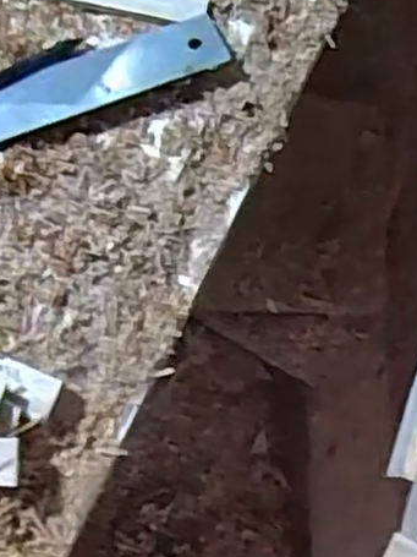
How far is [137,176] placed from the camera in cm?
46.4

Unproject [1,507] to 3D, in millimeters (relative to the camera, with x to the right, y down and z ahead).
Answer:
(-103, 113, 410)

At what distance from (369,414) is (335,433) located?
0.152ft

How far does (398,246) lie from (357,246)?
172 millimetres

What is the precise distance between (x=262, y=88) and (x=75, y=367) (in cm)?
19.8

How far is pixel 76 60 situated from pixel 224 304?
0.400 metres

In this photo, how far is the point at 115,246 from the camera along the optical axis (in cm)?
45.1

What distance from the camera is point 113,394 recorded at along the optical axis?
442 millimetres

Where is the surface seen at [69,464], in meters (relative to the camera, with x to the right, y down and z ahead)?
(-0.073, 0.097, 0.431)

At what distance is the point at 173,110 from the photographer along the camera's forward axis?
0.477 metres

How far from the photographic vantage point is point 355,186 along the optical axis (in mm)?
875

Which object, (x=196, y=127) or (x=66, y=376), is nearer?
(x=66, y=376)

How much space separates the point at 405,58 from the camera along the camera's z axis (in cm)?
94.9

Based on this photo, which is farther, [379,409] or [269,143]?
[379,409]

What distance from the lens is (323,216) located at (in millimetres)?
857

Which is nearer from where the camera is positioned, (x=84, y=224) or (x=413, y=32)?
(x=84, y=224)

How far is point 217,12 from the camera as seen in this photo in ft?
1.613

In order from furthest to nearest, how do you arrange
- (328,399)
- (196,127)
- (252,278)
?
(328,399) > (252,278) > (196,127)

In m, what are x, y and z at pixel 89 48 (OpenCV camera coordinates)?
(-0.071, -0.137, 0.482)

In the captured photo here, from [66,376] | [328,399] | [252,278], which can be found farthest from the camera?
[328,399]

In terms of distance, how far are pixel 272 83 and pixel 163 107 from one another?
6.8cm

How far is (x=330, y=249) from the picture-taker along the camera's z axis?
849 mm

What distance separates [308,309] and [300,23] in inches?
15.10
